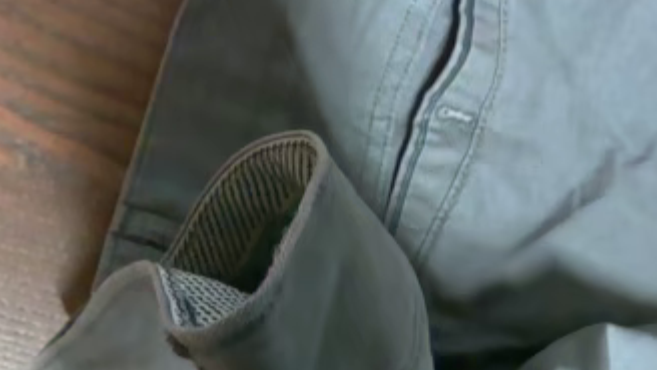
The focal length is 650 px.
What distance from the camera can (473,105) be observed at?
280 millimetres

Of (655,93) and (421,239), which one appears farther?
(655,93)

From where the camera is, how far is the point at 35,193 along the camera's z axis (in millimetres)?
225

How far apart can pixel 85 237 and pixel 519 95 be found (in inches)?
7.50

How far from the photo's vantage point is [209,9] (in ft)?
0.813

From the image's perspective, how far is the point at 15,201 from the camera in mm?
222

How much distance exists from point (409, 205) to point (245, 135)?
0.072 meters

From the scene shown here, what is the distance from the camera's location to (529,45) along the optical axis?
29.5 cm

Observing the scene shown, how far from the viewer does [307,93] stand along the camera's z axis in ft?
0.842

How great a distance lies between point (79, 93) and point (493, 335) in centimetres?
19.5

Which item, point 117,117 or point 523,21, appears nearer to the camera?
point 117,117

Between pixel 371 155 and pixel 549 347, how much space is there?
10.6cm

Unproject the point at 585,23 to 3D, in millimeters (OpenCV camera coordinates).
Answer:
(118, -74, 308)

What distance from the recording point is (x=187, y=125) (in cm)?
24.2

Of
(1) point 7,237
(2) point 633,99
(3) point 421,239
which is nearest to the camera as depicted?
(1) point 7,237

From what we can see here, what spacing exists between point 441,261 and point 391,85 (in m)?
0.075

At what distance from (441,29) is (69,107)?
0.501ft

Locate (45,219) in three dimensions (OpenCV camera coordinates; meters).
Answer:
(-0.101, 0.012, 0.226)

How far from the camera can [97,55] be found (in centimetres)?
23.8

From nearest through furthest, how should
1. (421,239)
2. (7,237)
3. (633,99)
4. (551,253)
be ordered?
(7,237) < (421,239) < (551,253) < (633,99)

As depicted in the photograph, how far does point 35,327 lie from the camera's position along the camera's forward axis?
0.727ft

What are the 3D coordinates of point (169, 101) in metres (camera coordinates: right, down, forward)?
(-0.060, -0.031, 0.242)

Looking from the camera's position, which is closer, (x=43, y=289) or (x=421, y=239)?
(x=43, y=289)
